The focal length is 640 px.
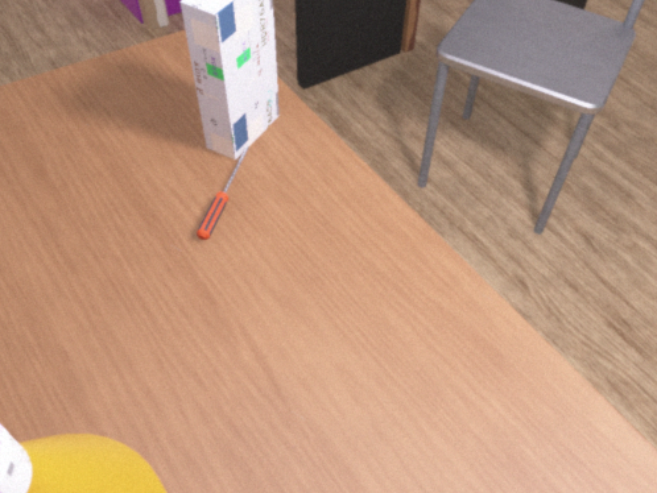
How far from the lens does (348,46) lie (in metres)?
2.240

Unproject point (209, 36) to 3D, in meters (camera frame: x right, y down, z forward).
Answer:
(-0.108, -0.193, 0.617)

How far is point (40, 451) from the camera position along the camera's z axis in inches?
8.54

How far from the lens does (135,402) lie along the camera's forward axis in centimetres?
53.2

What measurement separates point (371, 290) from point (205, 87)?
26.6cm

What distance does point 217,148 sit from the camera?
726 mm

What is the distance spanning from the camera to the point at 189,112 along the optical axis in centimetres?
77.5

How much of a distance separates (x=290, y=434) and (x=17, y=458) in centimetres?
34.3

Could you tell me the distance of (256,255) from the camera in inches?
25.08

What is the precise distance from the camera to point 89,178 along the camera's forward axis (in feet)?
2.299

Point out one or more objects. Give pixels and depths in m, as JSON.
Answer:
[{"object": "box", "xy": [234, 56], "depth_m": 0.645}, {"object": "screwdriver", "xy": [217, 207], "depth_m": 0.659}]

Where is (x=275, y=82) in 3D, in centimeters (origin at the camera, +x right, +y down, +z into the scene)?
(-5.8, -18.2, 73.6)

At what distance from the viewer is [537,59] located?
1.606 meters
